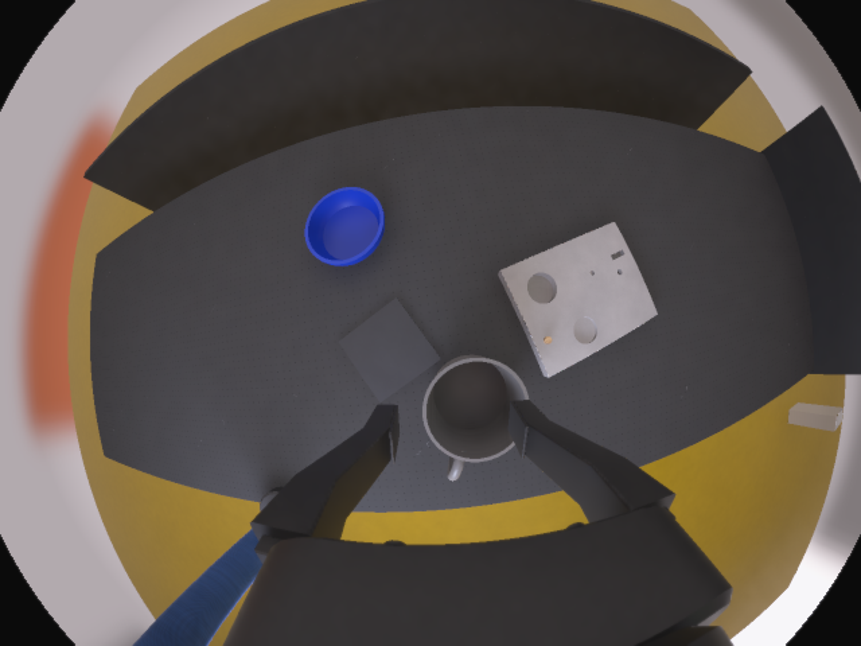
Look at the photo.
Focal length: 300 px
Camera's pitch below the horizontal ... 83 deg
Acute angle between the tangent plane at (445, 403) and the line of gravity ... 90 deg
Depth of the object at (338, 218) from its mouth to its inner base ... 3cm
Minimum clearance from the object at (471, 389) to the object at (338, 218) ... 15cm
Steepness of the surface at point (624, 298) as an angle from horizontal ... 0 deg
